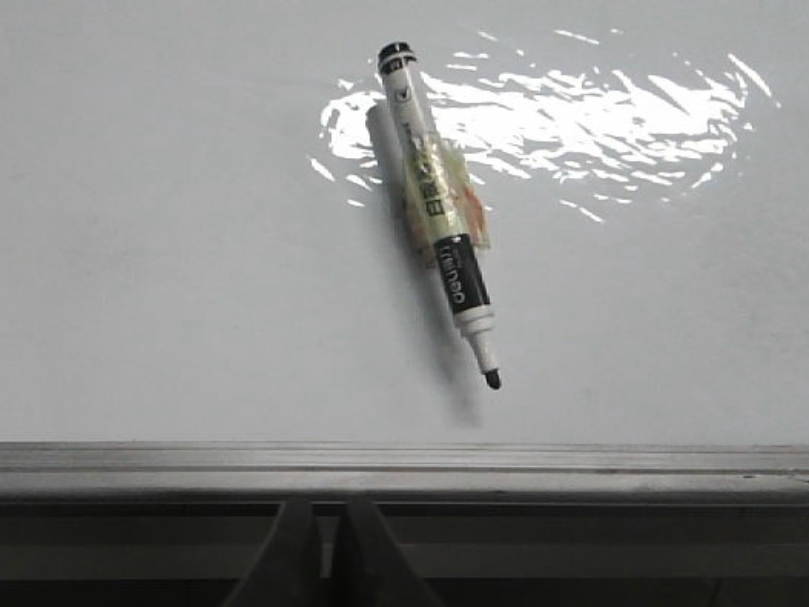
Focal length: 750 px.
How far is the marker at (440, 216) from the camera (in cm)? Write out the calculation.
Real span ≈ 13.6 cm
Edges: (384, 47), (497, 387)
Span in the image = √((497 - 384)² + (387 - 47)²) = 358 px
Depth = focal length × real span / span in the image = 750 × 13.6 / 358 = 28.5 cm
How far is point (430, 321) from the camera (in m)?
0.297
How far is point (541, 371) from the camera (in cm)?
29.7
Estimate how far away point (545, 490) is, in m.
0.281
